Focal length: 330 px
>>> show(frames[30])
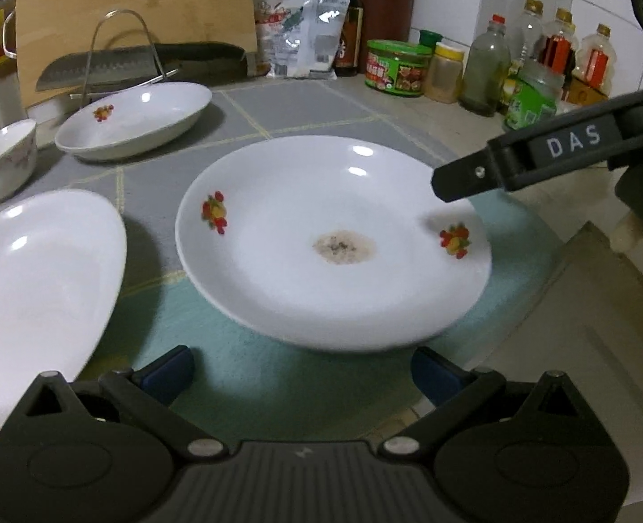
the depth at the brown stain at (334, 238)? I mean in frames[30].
21.1 centimeters

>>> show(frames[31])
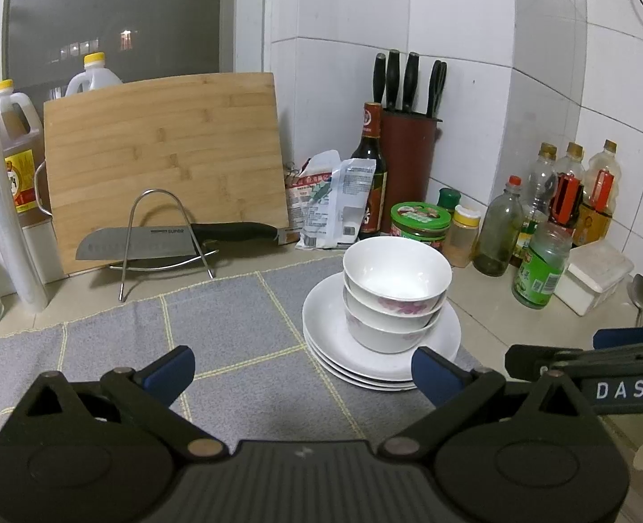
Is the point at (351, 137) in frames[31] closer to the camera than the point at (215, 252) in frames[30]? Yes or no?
no

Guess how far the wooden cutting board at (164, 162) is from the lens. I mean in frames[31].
41.2 centimeters

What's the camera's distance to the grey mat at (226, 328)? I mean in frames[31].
39.3 centimeters

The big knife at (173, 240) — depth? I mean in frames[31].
43.1 centimeters

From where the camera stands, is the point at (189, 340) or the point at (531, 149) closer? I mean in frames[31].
the point at (189, 340)

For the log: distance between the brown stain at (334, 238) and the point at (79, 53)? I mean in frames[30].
42.7 centimeters

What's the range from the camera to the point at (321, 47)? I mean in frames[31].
50.5 centimeters

